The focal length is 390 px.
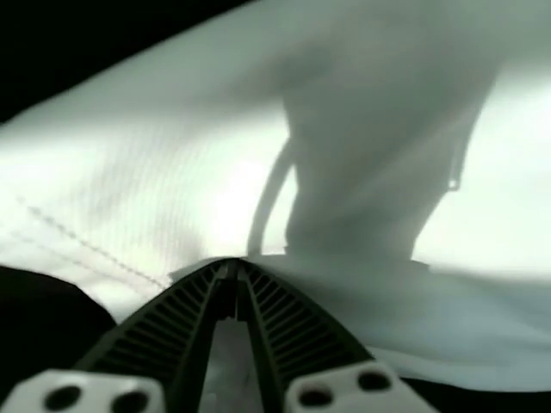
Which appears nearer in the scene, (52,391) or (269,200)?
(52,391)

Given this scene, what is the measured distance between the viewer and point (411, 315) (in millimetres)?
170

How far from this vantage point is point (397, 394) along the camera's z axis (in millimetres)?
89

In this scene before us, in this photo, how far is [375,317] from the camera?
171mm

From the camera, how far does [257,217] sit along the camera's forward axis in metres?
0.152

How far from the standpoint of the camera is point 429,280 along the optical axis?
162mm

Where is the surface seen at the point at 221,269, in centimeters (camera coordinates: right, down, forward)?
(-1.7, 2.6, 15.1)

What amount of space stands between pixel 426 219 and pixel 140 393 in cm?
11.4

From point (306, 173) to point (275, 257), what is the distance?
0.039 m

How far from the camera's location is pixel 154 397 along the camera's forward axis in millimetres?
88

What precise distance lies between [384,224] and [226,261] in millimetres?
64

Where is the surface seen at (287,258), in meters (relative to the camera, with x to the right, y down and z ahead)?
(0.009, 0.023, 0.160)

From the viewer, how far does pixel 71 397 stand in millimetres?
90

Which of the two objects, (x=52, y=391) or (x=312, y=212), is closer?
(x=52, y=391)

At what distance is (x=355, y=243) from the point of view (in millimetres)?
157

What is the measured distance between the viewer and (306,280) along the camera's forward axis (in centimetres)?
16.2

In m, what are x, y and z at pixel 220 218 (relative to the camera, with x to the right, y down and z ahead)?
(-0.018, 0.007, 0.152)

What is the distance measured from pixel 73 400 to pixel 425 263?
130 mm

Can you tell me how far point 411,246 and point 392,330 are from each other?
44 millimetres

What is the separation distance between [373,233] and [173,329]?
0.083 m
